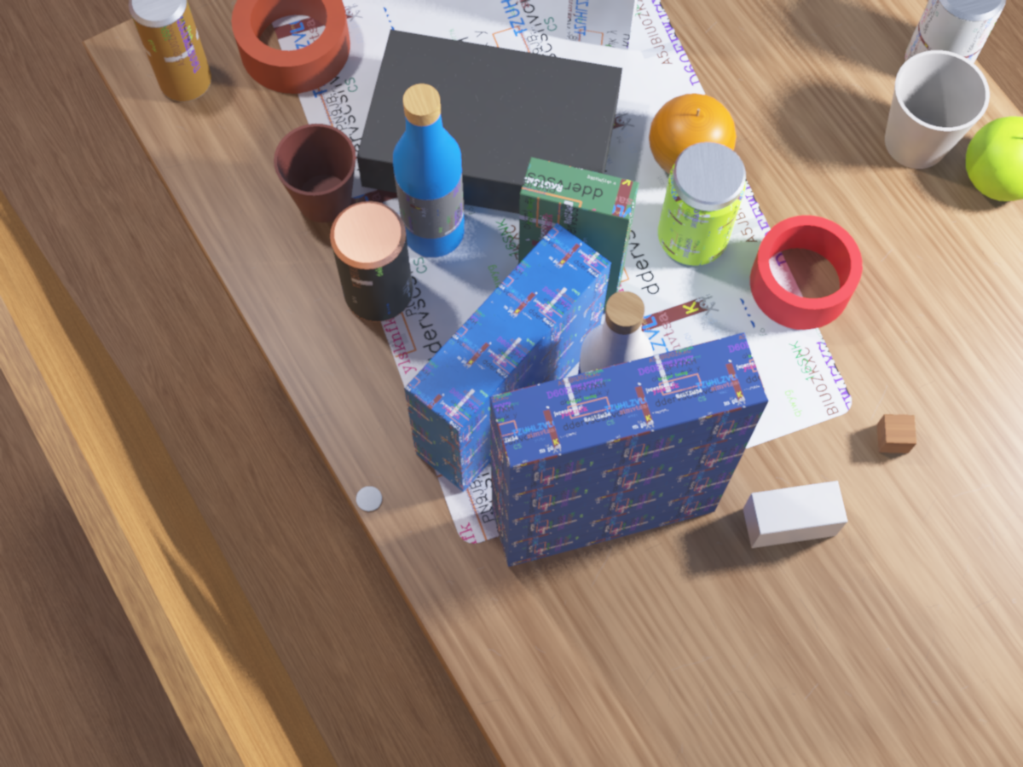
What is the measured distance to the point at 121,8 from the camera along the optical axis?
8.291ft

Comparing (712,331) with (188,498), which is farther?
(188,498)

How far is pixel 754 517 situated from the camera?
1256 mm

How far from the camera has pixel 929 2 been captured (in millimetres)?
1388

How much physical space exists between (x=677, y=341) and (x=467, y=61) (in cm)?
34.0

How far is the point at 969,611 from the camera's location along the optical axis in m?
1.27

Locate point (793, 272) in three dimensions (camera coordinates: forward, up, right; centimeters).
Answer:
(138.7, 10.7, 27.0)

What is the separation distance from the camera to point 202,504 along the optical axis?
2.20 meters

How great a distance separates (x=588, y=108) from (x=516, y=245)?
148 millimetres

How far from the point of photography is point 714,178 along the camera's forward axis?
128.3 centimetres

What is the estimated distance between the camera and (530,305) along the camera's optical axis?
118.9cm

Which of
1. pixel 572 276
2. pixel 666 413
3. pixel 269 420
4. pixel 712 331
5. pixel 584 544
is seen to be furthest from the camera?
pixel 269 420

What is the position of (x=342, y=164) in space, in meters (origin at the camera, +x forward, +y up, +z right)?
(1.391, 0.210, -0.163)

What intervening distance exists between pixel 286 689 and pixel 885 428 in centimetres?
86.1

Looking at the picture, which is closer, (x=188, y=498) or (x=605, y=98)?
(x=605, y=98)

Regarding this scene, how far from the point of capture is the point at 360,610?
2.14m

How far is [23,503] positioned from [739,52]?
1321 mm
